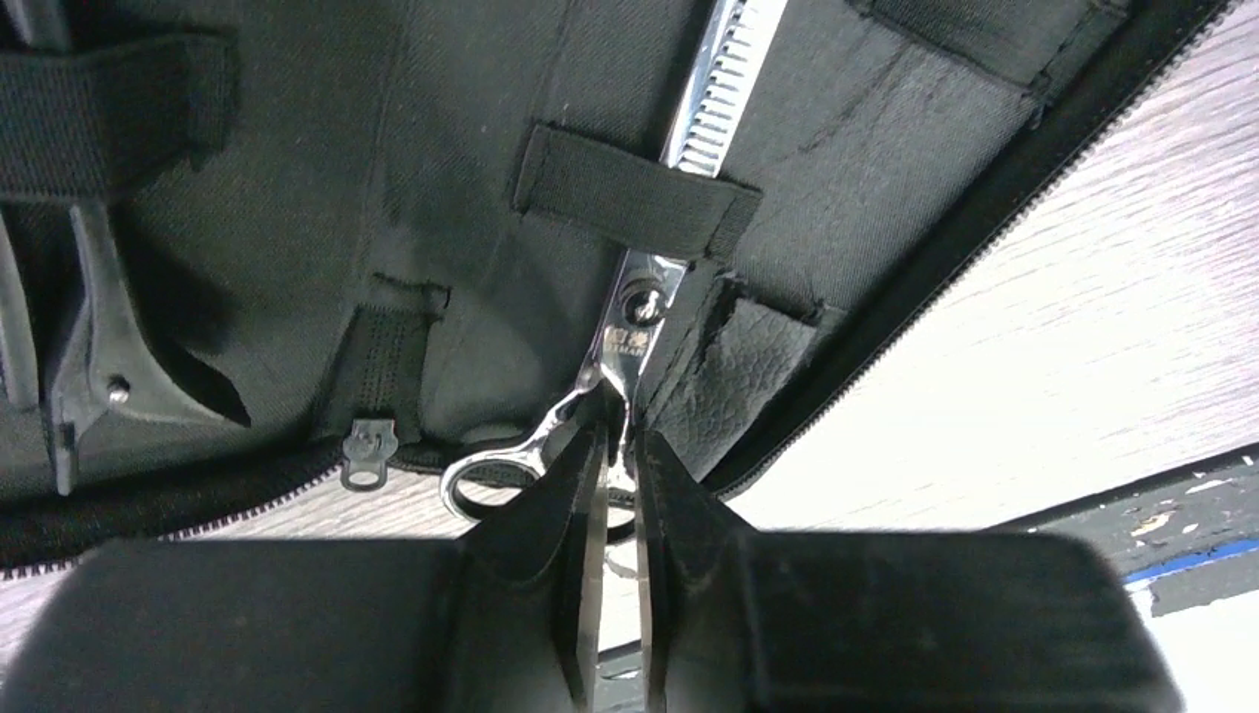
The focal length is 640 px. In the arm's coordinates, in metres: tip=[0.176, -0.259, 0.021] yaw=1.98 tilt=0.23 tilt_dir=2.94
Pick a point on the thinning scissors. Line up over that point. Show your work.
Thinning scissors: pixel (732, 52)
Going straight down, the gripper lands at: (613, 423)
Error right in the picture ≈ 0.018 m
Error up in the picture ≈ 0.084 m
Picture right, in the arm's axes = (cos(yaw), sin(yaw)) = (cos(1.98), sin(1.98)) = (-0.398, 0.917)
Picture up, in the arm's axes = (-sin(yaw), cos(yaw)) = (-0.917, -0.398)
Move = error right × picture right + error up × picture up = 0.018 × (-0.398, 0.917) + 0.084 × (-0.917, -0.398) = (-0.084, -0.017) m
New position = tip + move = (0.176, -0.259) + (-0.084, -0.017) = (0.092, -0.276) m
Length of the move = √((-0.084)² + (-0.017)²) = 0.086 m
Lined up already (within 0.02 m)? 0.086 ≥ 0.02, so no
